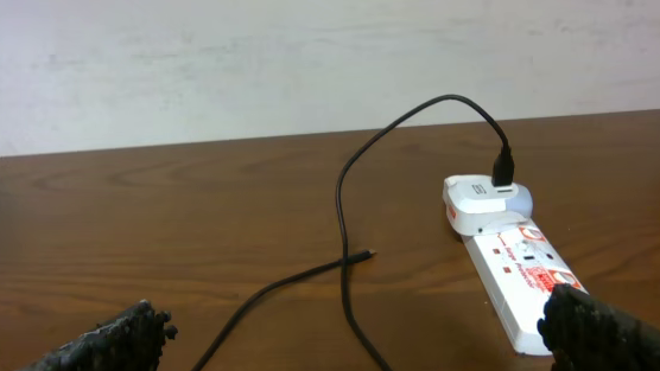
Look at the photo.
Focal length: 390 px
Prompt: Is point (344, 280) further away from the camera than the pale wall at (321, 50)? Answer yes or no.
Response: no

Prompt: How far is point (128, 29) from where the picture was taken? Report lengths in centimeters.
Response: ~54.4 centimeters

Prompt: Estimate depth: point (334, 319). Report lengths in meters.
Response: ~0.298 meters

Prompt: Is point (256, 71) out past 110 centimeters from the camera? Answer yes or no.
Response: no

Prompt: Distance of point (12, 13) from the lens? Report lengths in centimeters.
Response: ~53.9 centimeters

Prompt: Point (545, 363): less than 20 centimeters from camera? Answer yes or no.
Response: no

